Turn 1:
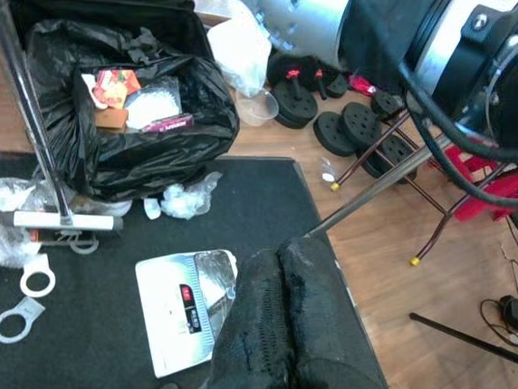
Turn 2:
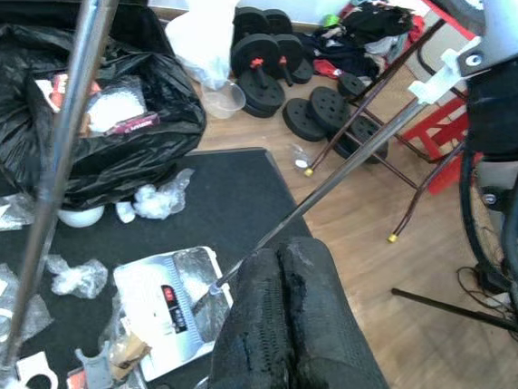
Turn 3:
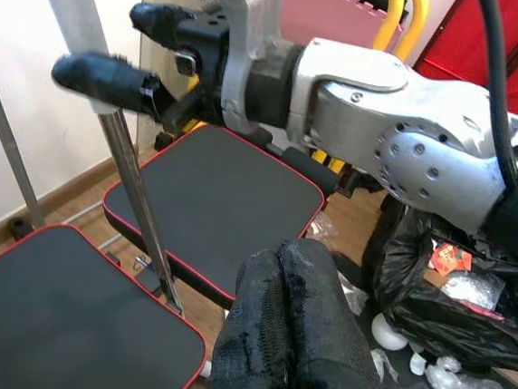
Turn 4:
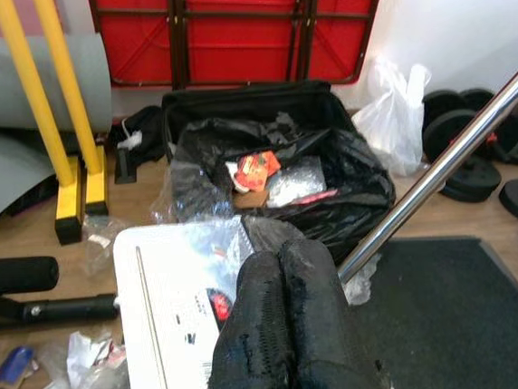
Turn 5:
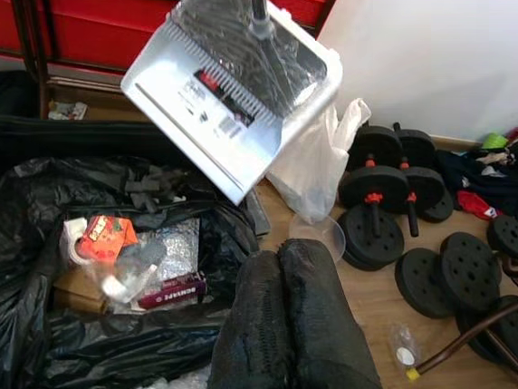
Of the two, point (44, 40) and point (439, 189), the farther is point (439, 189).
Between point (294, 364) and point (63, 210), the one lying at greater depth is point (63, 210).
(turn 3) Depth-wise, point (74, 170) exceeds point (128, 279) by 22.5 inches.
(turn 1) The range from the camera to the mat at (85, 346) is 29.8 inches.
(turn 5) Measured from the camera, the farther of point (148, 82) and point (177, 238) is point (177, 238).
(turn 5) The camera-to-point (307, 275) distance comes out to 3.0 inches.
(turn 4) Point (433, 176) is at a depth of 15.5 inches.
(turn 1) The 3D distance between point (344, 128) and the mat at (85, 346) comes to 47.5 inches.
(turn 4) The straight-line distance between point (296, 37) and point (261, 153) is 18.6 inches.
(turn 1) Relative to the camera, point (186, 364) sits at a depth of 32.1 inches.
